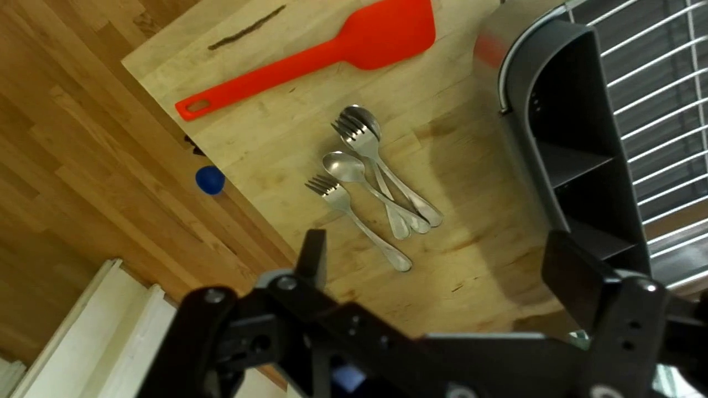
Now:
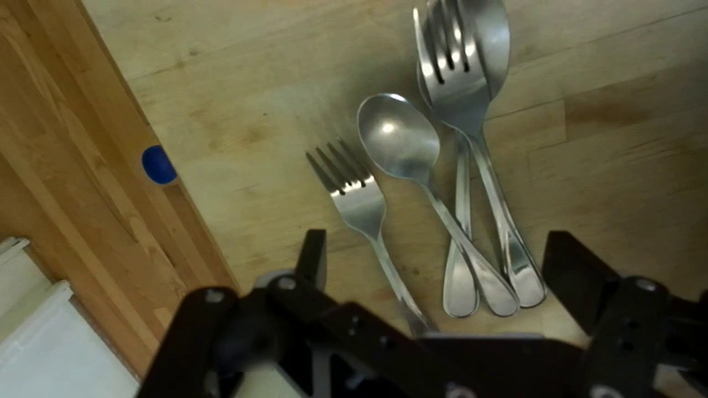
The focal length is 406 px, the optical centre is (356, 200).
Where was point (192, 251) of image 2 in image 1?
[246, 239]
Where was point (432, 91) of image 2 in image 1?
[351, 144]
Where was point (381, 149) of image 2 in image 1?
[338, 172]
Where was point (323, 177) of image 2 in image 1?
[315, 190]
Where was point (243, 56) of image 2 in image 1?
[267, 148]
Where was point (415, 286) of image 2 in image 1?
[376, 229]
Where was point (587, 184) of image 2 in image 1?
[440, 163]
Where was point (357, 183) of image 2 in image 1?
[332, 188]
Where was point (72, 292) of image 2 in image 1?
[163, 291]
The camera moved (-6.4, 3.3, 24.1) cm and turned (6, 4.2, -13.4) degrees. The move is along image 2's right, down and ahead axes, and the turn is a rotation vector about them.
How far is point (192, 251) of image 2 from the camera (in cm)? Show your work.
Same point in image 1: (246, 239)
Lens distortion: small
Without the rotation = (246, 239) rotated by (-6, -4.2, 13.4) degrees = (201, 252)
Shift in x = 201 - 192 = 9 px, too small to triangulate
Depth by eye ≈ 134.6 cm
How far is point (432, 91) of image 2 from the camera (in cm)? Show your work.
Same point in image 1: (351, 144)
Lens distortion: small
Without the rotation = (351, 144) rotated by (-6, -4.2, 13.4) degrees = (330, 183)
Shift in x = 330 - 432 = -102 px
Pixels from centre = 330 - 356 = -26 px
Depth = (focal length · move right - pixels from centre · move ahead) / shift = (406 · (-6.4) - (-26) · 24.1) / (-102) = (-2598.4 - (-626.6)) / (-102) = -1971.8 / (-102) = 19.3 cm
